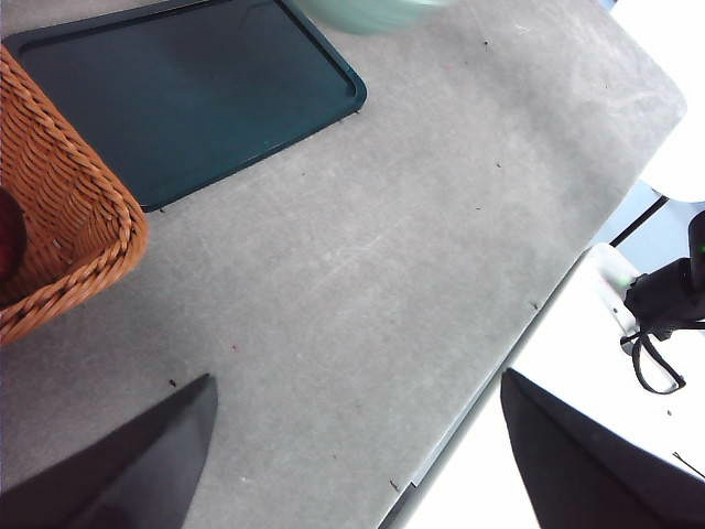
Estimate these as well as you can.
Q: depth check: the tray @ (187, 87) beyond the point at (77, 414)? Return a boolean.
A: True
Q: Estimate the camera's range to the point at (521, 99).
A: Around 0.612 meters.
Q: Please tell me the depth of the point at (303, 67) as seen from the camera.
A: The point at (303, 67) sits about 0.473 meters away.
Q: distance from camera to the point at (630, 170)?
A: Roughly 0.647 meters from the viewpoint.
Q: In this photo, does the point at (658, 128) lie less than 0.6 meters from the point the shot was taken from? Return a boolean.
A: False
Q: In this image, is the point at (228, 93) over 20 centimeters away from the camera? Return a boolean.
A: True
